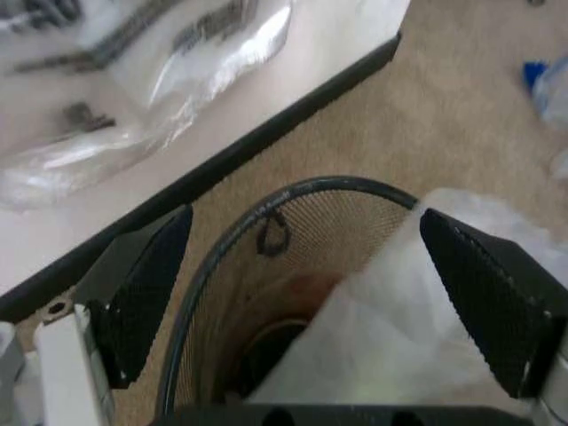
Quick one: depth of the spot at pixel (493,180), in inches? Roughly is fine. About 23 inches.
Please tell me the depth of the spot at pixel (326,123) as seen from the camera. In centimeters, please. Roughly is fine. Roughly 58 centimeters.
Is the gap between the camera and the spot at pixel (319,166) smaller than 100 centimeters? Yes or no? yes
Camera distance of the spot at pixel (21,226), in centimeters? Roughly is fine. It's about 30 centimeters away.
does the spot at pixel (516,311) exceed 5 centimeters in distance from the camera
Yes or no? yes
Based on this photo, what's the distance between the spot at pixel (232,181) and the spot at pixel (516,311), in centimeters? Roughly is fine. Somewhere around 45 centimeters.
